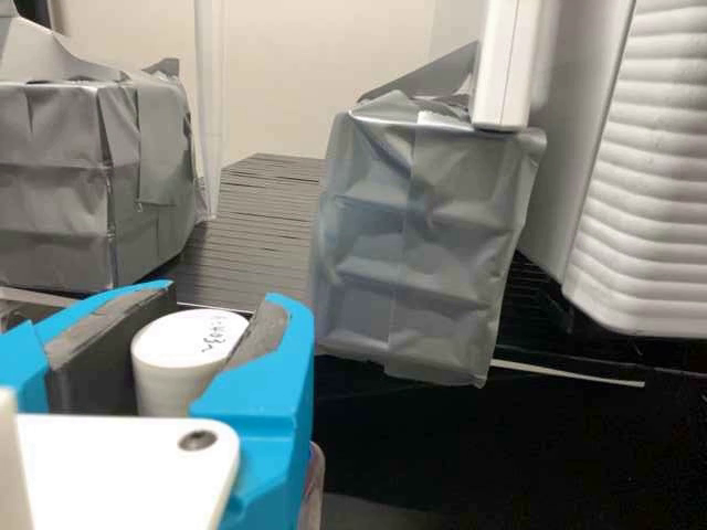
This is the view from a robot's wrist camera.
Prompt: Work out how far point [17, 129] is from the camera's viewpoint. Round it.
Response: 25 cm

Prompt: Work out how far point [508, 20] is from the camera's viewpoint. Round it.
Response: 17 cm

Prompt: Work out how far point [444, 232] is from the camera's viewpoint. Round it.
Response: 21 cm

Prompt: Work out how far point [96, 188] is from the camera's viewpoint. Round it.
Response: 25 cm

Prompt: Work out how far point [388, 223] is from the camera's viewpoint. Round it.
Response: 21 cm

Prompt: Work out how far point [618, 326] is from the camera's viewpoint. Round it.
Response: 19 cm

